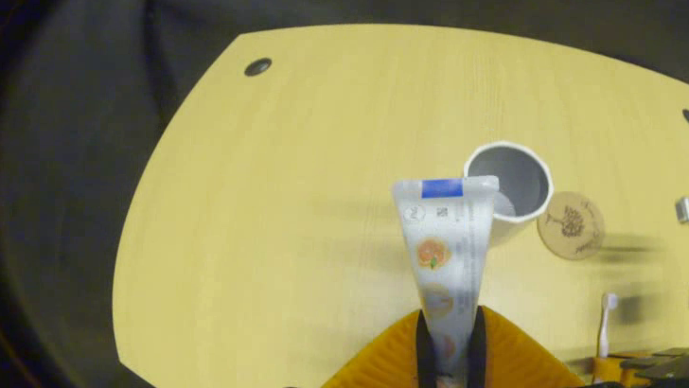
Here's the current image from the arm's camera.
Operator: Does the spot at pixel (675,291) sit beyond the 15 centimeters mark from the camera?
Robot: Yes.
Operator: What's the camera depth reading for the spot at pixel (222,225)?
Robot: About 41.4 centimeters.
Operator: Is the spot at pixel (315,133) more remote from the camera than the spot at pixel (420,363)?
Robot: Yes.
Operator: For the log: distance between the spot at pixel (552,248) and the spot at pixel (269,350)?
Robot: About 37.7 centimeters.
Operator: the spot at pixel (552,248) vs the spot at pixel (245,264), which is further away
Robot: The spot at pixel (245,264).
